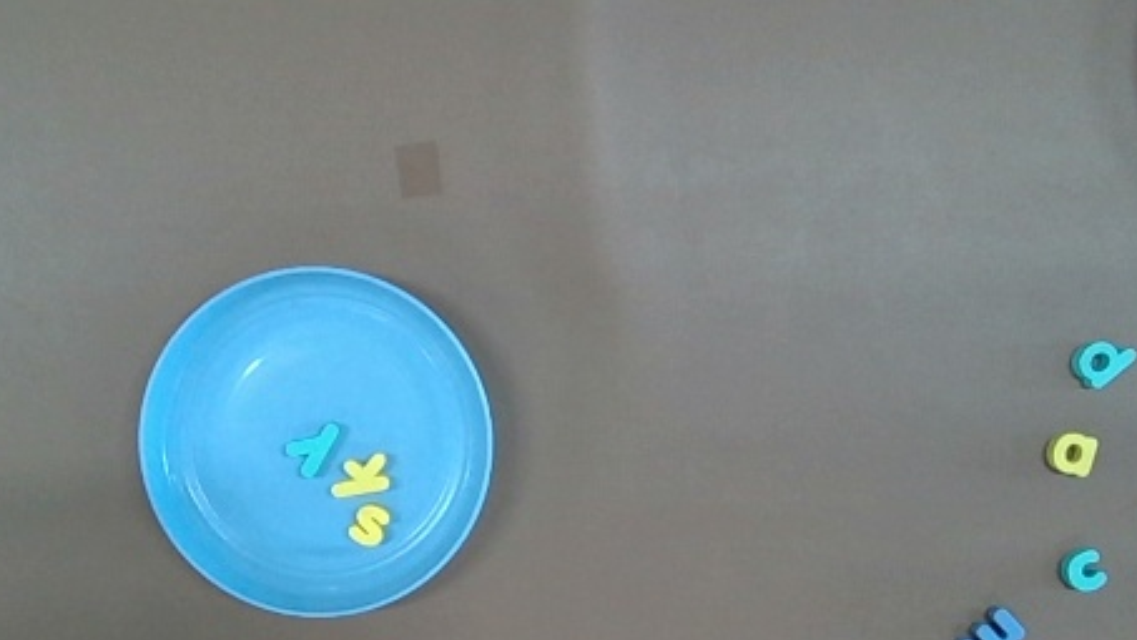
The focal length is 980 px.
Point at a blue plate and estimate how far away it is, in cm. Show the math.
Location: (307, 372)
Edge pixels: (141, 441), (490, 441)
Size in the image = 490 - 141 = 349 px
Physical size ≈ 19.5 cm
Distance from the camera = focal length · physical size / size in the image = 980 · 19.5 / 349 = 54.8 cm
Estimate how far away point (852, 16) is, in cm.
55.0
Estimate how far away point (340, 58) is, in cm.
54.7
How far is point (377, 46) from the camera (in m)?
0.546
